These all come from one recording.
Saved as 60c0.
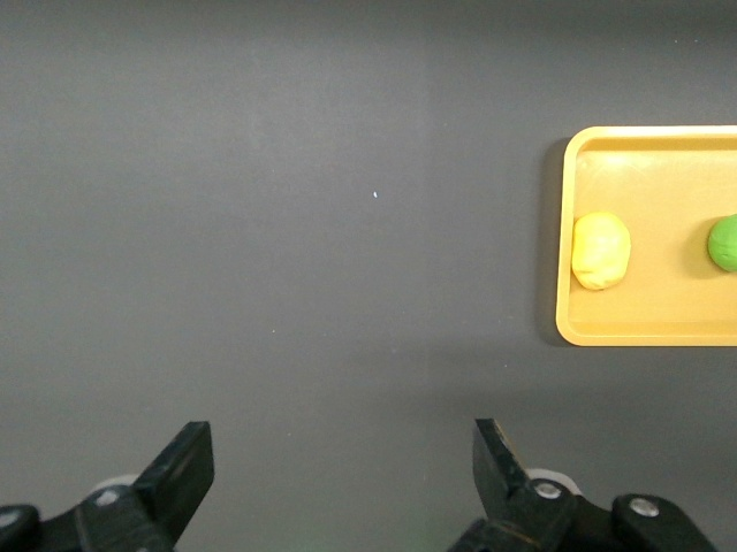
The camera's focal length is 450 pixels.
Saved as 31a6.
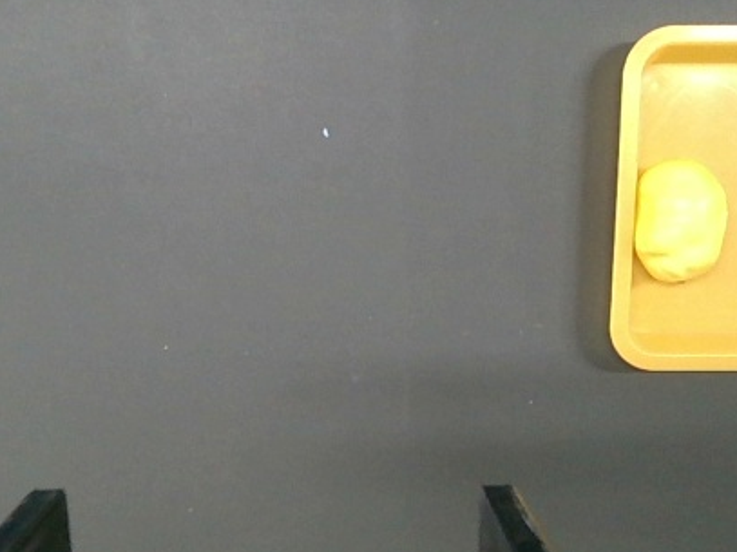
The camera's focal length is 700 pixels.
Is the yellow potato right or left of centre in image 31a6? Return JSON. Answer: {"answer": "right"}
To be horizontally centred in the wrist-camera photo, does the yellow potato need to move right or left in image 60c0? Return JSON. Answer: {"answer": "left"}
